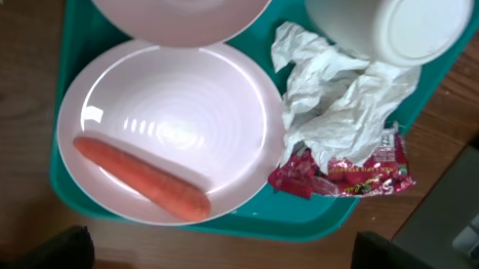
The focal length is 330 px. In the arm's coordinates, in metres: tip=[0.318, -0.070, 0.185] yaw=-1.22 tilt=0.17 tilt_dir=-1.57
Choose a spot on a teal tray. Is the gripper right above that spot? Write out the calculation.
Teal tray: at (280, 217)
Spot straight below the gripper: (185, 53)
Offset right in the picture ~ 0.098 m
Offset up in the picture ~ -0.194 m
Picture right, in the arm's axes = (cos(yaw), sin(yaw)) = (cos(-1.22), sin(-1.22)) = (0.344, -0.939)
Picture up, in the arm's axes = (-sin(yaw), cos(yaw)) = (0.939, 0.344)
Move = offset right * picture right + offset up * picture up = 0.098 * (0.344, -0.939) + (-0.194) * (0.939, 0.344) = (-0.148, -0.159) m
Goal = tip + move = (0.318, -0.070) + (-0.148, -0.159) = (0.170, -0.229) m
Length of the move = sqrt((-0.148)**2 + (-0.159)**2) = 0.217 m
Lined up (within 0.02 m)? 0.217 >= 0.02, so no
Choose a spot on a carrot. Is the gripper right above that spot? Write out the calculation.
Carrot: at (168, 191)
Spot straight below the gripper: (185, 53)
Offset right in the picture ~ -0.020 m
Offset up in the picture ~ -0.126 m
Picture right, in the arm's axes = (cos(yaw), sin(yaw)) = (cos(-1.22), sin(-1.22)) = (0.344, -0.939)
Picture up, in the arm's axes = (-sin(yaw), cos(yaw)) = (0.939, 0.344)
Move = offset right * picture right + offset up * picture up = -0.020 * (0.344, -0.939) + (-0.126) * (0.939, 0.344) = (-0.125, -0.025) m
Goal = tip + move = (0.318, -0.070) + (-0.125, -0.025) = (0.193, -0.095) m
Length of the move = sqrt((-0.125)**2 + (-0.025)**2) = 0.127 m
Lined up (within 0.02 m)? 0.127 >= 0.02, so no
